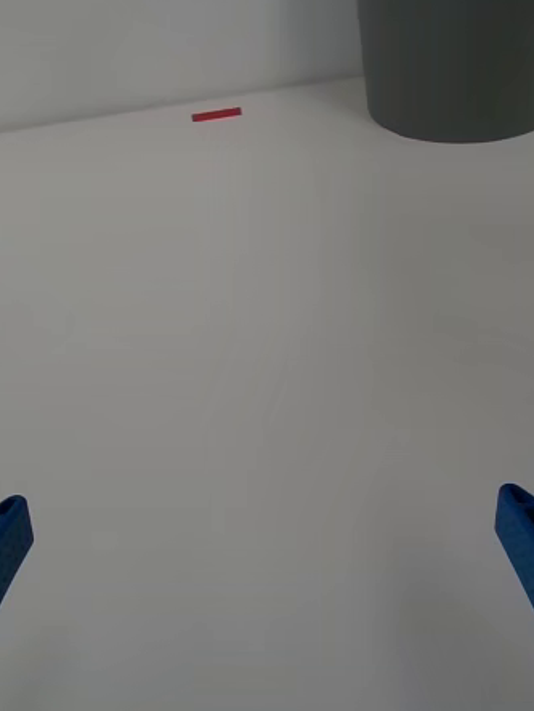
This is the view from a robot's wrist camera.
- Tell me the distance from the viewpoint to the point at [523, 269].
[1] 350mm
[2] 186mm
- 1
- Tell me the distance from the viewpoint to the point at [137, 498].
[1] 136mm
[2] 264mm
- 2
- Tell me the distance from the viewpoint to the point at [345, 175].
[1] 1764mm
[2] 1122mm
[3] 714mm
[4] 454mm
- 4
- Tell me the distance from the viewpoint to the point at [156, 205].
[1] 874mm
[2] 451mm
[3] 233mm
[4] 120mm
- 2
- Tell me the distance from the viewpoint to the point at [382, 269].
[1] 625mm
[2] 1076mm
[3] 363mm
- 3
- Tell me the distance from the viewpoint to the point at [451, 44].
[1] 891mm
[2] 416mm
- 2
